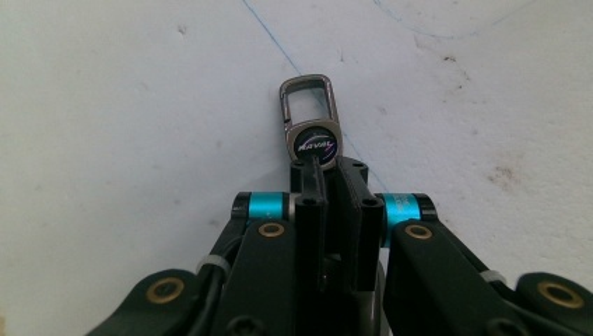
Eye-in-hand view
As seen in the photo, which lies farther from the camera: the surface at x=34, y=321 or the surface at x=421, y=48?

My answer is the surface at x=421, y=48.

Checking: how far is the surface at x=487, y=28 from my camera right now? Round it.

Maybe 0.14 meters.

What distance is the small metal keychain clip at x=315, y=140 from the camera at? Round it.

Looks like 0.10 meters.

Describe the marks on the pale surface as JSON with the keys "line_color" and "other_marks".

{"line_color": "blue", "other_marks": "small dark specks and a brownish smudge"}

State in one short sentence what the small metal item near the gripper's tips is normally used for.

It is normally used to hold keys or clip them to something.

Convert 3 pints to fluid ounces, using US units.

48 fluid ounces

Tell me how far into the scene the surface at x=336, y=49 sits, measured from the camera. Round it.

The camera is 0.13 meters from the surface at x=336, y=49.

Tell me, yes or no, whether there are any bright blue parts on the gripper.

Yes, there are.

